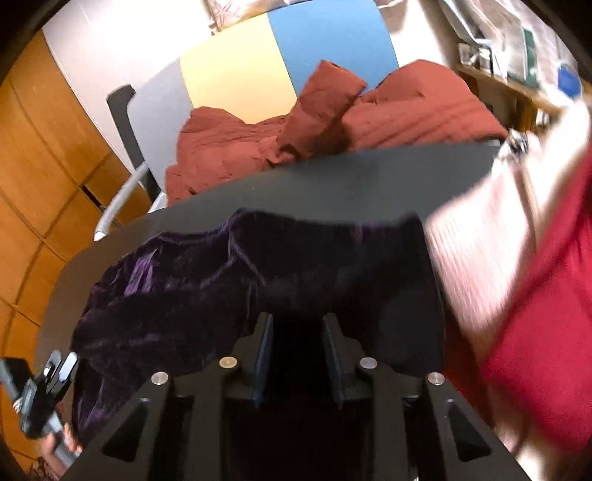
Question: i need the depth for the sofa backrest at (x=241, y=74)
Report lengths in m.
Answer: 0.584 meters.

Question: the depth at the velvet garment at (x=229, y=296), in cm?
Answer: 19.7 centimeters.

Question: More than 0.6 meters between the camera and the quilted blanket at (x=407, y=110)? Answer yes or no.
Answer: No.

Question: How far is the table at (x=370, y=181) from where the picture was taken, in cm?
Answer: 24.8 centimeters.

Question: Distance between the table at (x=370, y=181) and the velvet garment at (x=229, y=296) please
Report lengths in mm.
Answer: 199 millimeters.

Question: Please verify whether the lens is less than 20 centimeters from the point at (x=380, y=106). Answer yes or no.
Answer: No.

